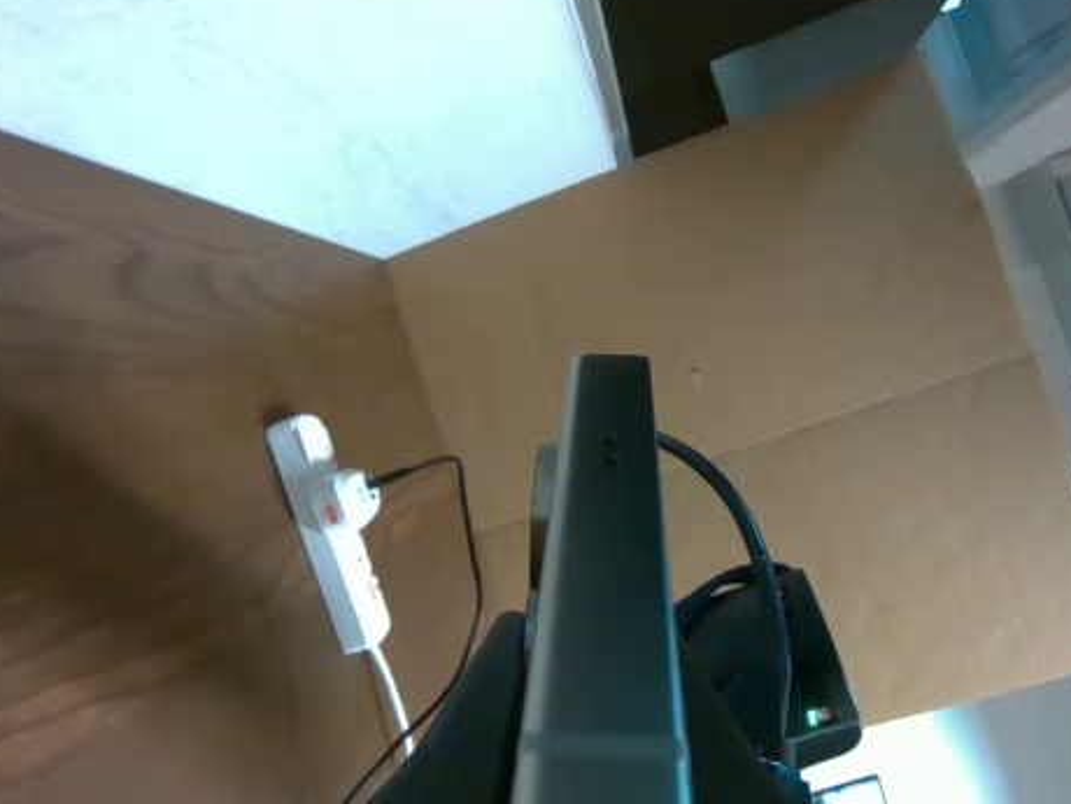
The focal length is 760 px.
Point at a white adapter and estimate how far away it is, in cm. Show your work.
Location: (334, 499)
Edge pixels: (302, 416), (385, 634)
Apparent span = √((385 − 302)² + (634 − 416)²) = 233 px
True span ≈ 20.3 cm
Distance from the camera = focal length × true span / apparent span = 760 × 20.3 / 233 = 66.2 cm
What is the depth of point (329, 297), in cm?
84.8
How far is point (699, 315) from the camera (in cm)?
100.6
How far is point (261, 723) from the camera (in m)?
0.51
